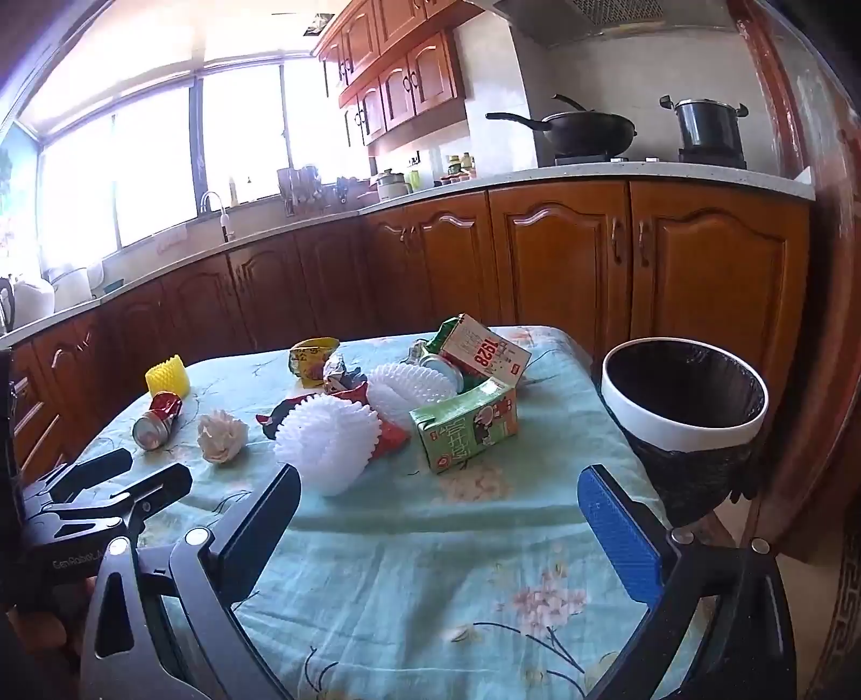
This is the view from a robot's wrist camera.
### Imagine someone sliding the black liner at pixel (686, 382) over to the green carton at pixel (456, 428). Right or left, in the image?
left

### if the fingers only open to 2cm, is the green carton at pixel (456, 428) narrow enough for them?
no

